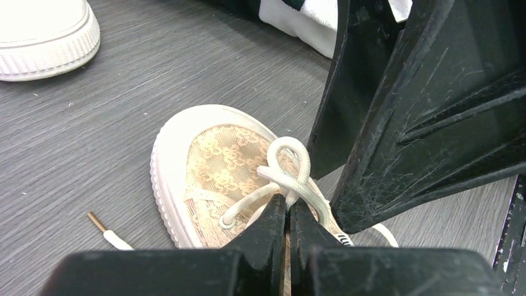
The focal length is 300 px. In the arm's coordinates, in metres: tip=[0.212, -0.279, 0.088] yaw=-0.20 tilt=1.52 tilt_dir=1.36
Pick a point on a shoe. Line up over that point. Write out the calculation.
Shoe: at (49, 29)
Spot straight below the gripper: (287, 203)
Error right in the picture ≈ -0.167 m
Error up in the picture ≈ 0.126 m
Picture right, in the arm's axes = (cos(yaw), sin(yaw)) = (cos(-0.20), sin(-0.20)) = (0.980, -0.199)
Picture up, in the arm's axes = (-sin(yaw), cos(yaw)) = (0.199, 0.980)
Move = error right × picture right + error up × picture up = -0.167 × (0.980, -0.199) + 0.126 × (0.199, 0.980) = (-0.139, 0.157) m
New position = tip + move = (0.212, -0.279) + (-0.139, 0.157) = (0.073, -0.122) m
Distance to move = √((-0.139)² + 0.157²) = 0.210 m
Lined up to begin with (within 0.02 m)? 0.210 ≥ 0.02, so no
